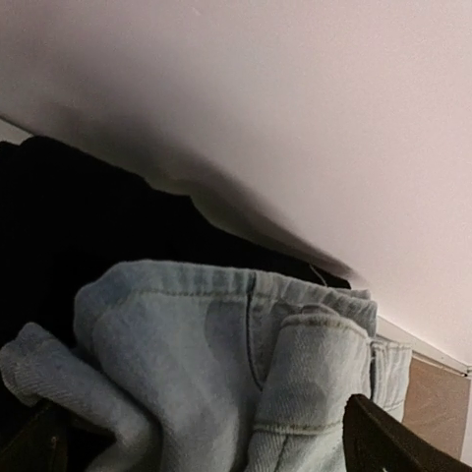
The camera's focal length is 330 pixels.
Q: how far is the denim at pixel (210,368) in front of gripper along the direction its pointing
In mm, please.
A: 14 mm
